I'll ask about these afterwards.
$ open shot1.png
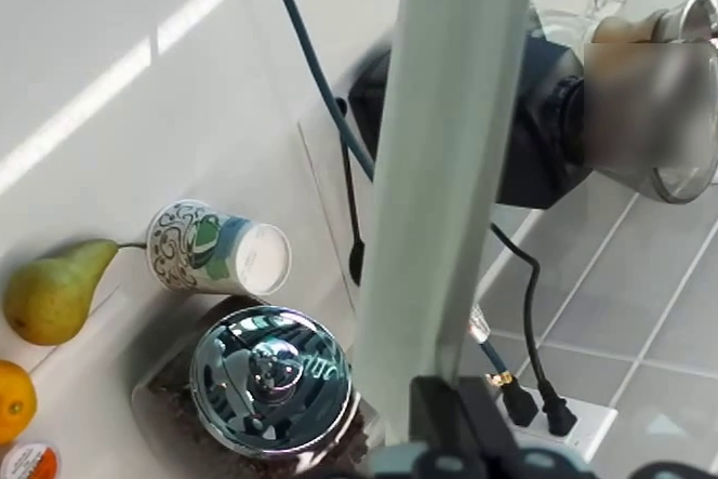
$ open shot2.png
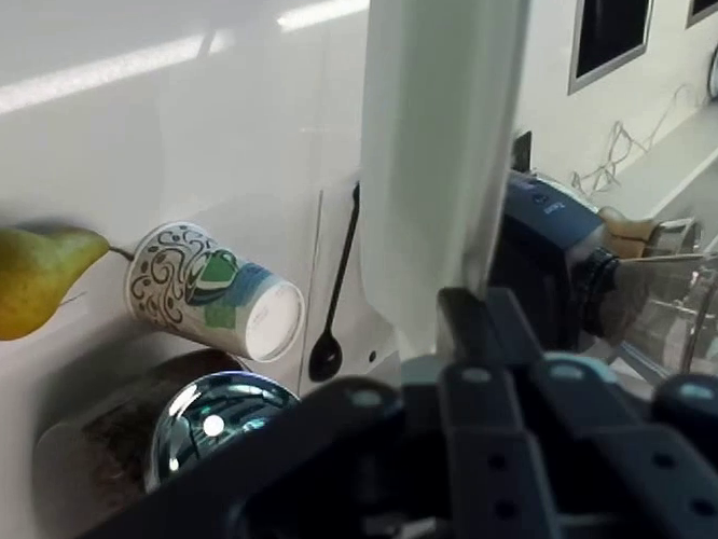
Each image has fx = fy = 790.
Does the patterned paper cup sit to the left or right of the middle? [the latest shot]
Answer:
Left
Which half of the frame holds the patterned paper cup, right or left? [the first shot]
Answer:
Left
